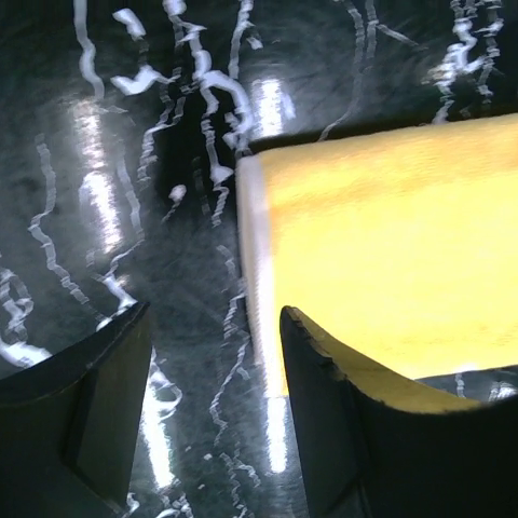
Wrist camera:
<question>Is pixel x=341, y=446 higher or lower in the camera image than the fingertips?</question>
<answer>Lower.</answer>
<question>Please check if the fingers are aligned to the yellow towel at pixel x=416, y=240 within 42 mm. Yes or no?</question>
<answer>No.</answer>
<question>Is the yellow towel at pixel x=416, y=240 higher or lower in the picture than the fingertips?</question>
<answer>Higher.</answer>
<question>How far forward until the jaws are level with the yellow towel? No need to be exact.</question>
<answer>39 mm.</answer>
